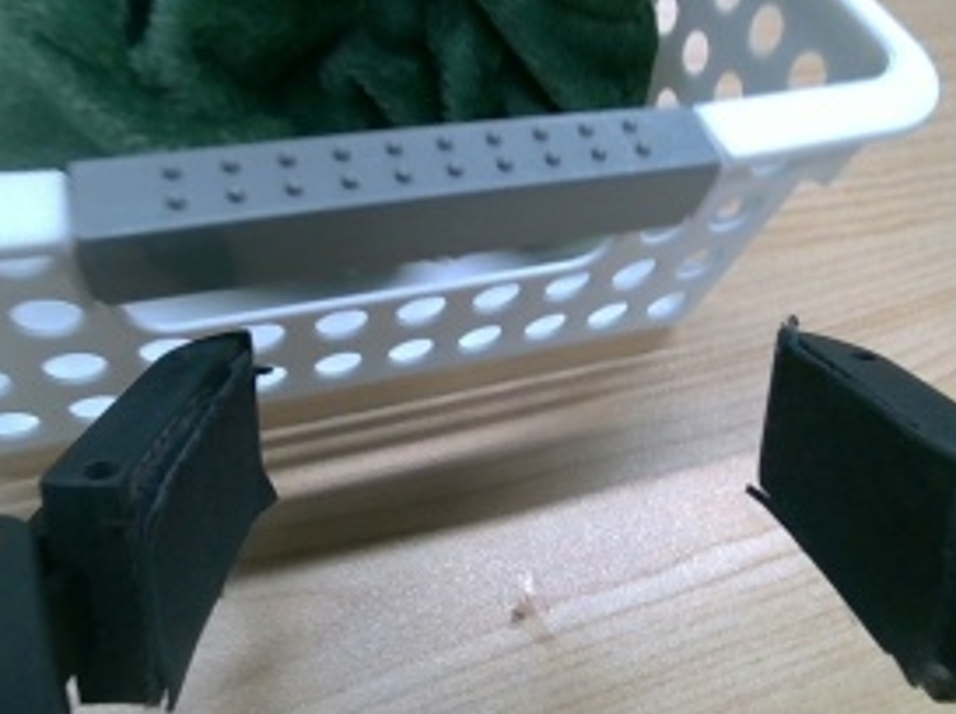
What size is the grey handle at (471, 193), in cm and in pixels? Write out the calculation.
True size ≈ 7.9 cm
Opposite edges: (75, 235), (720, 168)
Size in pixels = √((720 − 75)² + (235 − 168)²) = 648 px
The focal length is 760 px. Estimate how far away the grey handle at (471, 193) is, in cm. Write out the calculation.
Depth = focal length × true size / size in pixels = 760 × 7.9 / 648 = 9.3 cm
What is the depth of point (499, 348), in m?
0.156
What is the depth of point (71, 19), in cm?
13.7
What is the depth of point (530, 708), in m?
0.129
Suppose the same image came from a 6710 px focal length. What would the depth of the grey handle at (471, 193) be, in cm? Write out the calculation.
Depth = focal length × true size / size in pixels = 6710 × 7.9 / 648 = 81.8 cm
